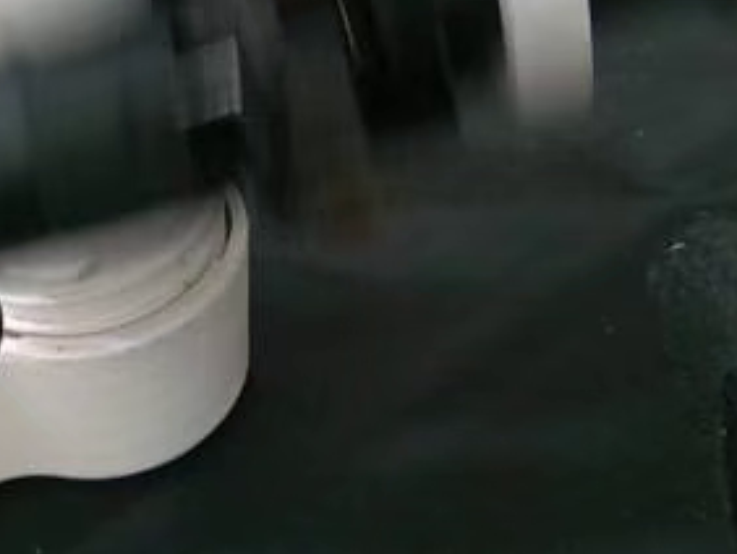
- what's the real distance the round socket collar at (131, 338) to the spot at pixel (526, 356)
(A) 18.4 centimetres
(B) 9.7 centimetres
(C) 35.0 centimetres
(D) 66.3 centimetres
- B
- Please determine how far apart the spot at pixel (194, 145) and the spot at pixel (398, 440) are.
(A) 11.3 centimetres
(B) 7.6 centimetres
- A
- What is the distance between the camera and the spot at pixel (398, 440)?
(A) 23.4 centimetres
(B) 5.6 centimetres
(C) 11.4 centimetres
- A
- Tell me the distance between the camera and the round socket collar at (131, 338).
(A) 29.1 centimetres
(B) 19.3 centimetres
(C) 12.8 centimetres
(D) 8.5 centimetres
- B
- Tell me if the spot at pixel (66, 97) is nearer to the camera than 7.7 centimetres.
(A) No
(B) Yes
- A
- How far from the camera would you say the spot at pixel (171, 317) is?
(A) 28.7 centimetres
(B) 42.3 centimetres
(C) 19.5 centimetres
- C
- depth from camera for the spot at pixel (165, 419)
(A) 11.6 centimetres
(B) 21.5 centimetres
(C) 39.6 centimetres
- B
- The spot at pixel (194, 145) nearer to the lens than the spot at pixel (526, 356)?
(A) No
(B) Yes
- B
